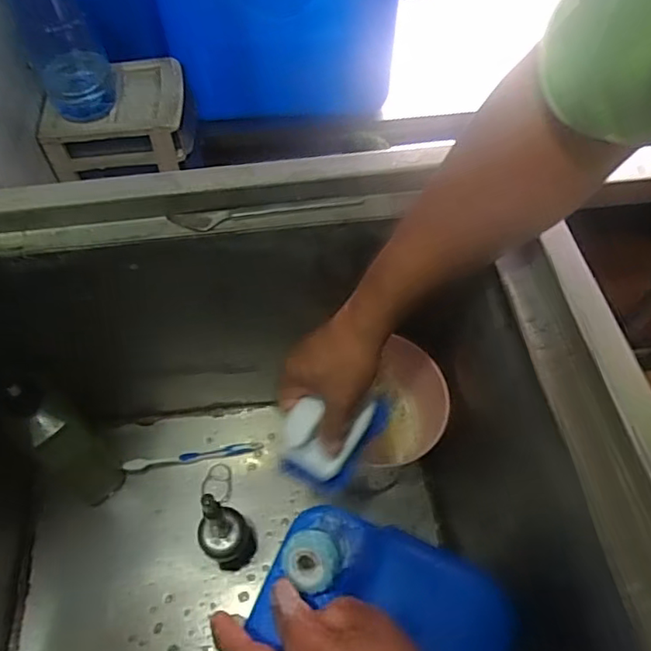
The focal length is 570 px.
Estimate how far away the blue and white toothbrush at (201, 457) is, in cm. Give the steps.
Opposite edges: (123, 468), (263, 445)
Physical size across the view ≈ 19.1 cm
Size in pixels = √((263 - 123)² + (468 - 445)²) = 142 px
Distance = focal length · physical size / size in pixels = 570 · 19.1 / 142 = 76.7 cm
